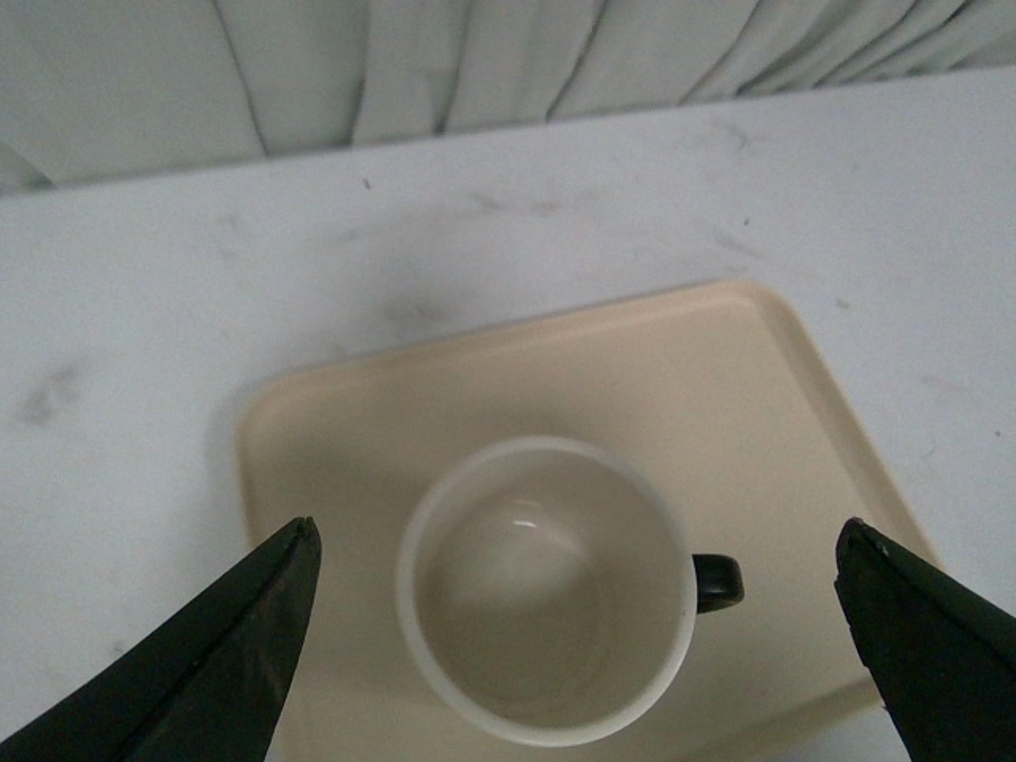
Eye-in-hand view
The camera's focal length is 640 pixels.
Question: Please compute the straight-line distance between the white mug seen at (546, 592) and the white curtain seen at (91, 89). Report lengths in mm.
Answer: 301

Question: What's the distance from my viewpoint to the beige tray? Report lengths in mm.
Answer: 332

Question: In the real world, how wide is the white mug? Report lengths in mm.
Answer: 91

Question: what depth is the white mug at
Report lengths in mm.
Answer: 272

